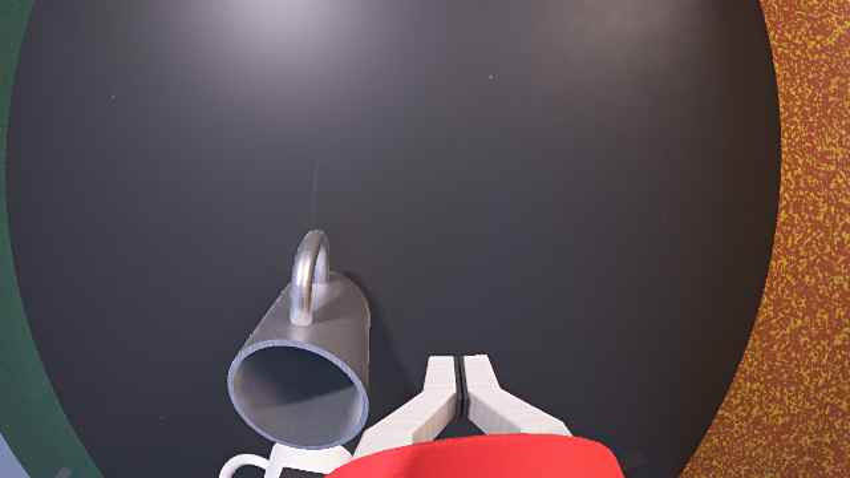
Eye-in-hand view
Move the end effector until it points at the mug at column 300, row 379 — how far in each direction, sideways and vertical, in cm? Left: 9.2 cm; down: 5.9 cm
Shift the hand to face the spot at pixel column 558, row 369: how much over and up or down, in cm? Right: 10.9 cm; down: 11.6 cm
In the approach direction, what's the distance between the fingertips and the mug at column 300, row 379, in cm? 4.6 cm
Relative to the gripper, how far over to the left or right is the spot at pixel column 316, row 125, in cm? Left: 8.5 cm
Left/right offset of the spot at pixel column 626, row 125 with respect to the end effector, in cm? Right: 15.7 cm
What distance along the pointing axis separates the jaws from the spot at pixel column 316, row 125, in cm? 11.5 cm
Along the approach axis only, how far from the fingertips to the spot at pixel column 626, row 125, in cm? 15.6 cm
